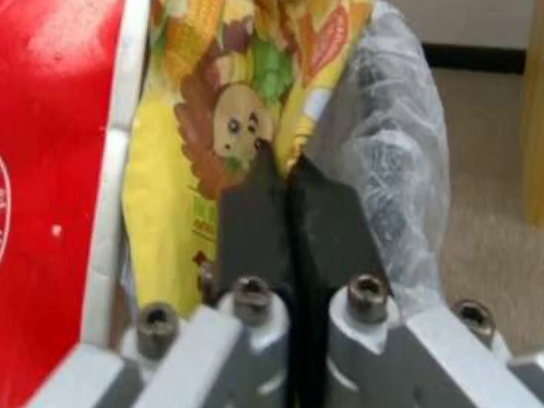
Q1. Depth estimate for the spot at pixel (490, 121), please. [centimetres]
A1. 96.9

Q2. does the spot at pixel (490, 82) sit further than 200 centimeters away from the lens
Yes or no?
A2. No

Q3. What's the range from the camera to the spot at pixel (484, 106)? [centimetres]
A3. 102.8

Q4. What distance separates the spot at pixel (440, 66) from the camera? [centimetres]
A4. 124.1

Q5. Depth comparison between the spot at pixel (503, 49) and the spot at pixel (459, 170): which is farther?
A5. spot at pixel (503, 49)

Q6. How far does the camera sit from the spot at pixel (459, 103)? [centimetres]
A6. 105.7

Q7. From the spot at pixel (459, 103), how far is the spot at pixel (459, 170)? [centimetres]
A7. 26.7

